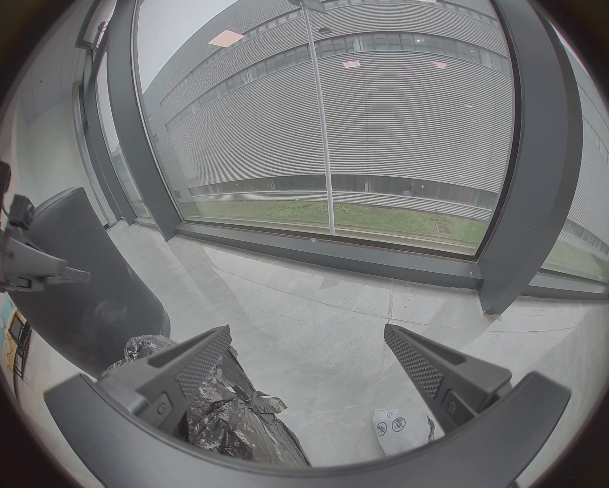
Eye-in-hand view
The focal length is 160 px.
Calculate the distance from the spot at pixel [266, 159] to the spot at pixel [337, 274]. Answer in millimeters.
Approximately 406 millimeters.
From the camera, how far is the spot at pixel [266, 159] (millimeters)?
It's about 463 millimeters away.
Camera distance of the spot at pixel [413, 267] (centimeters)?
Roughly 38.0 centimeters.
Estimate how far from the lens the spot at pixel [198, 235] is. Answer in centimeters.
The camera is 75.4 centimeters from the spot at pixel [198, 235].
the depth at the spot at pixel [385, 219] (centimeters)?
42.5 centimeters.
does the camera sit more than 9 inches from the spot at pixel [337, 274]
yes
